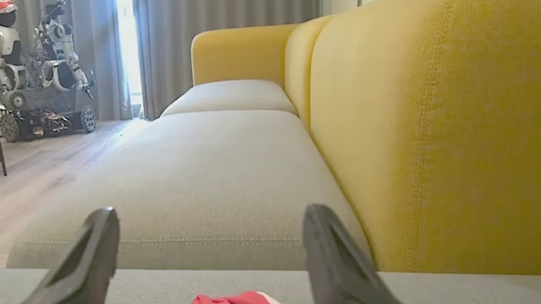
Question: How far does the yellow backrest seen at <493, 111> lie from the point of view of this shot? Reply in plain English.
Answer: From where the picture was taken, the yellow backrest seen at <493, 111> is about 56.5 centimeters away.

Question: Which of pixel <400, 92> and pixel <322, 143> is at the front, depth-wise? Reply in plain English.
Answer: Comparing how far pixel <400, 92> and pixel <322, 143> are from the camera, the nearer is pixel <400, 92>.

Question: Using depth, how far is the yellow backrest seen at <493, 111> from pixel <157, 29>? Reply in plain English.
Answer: From the yellow backrest seen at <493, 111> to pixel <157, 29> it is 352.9 centimeters.

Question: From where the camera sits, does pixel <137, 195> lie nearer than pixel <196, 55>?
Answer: yep

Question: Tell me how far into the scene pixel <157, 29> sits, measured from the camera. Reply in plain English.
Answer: The z-distance from the camera to pixel <157, 29> is 374.9 centimeters.

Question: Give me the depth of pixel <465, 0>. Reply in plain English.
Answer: The estimated depth of pixel <465, 0> from the camera is 57.0 centimeters.

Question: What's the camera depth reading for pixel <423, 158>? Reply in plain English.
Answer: The range from the camera to pixel <423, 158> is 59.3 centimeters.

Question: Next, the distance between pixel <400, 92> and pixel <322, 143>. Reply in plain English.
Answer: A straight line from pixel <400, 92> to pixel <322, 143> would be 65.9 centimeters long.

